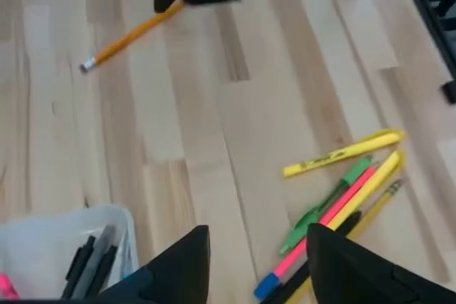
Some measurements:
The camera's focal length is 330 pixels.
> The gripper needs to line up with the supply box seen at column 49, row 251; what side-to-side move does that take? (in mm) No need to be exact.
Left by 177 mm.
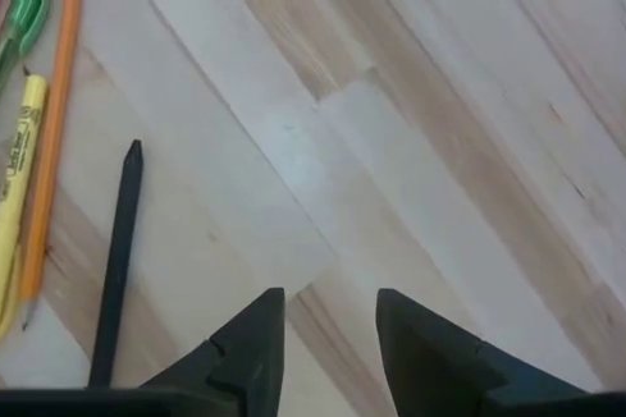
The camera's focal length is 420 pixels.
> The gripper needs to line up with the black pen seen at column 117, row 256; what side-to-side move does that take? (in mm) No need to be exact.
Left by 99 mm.
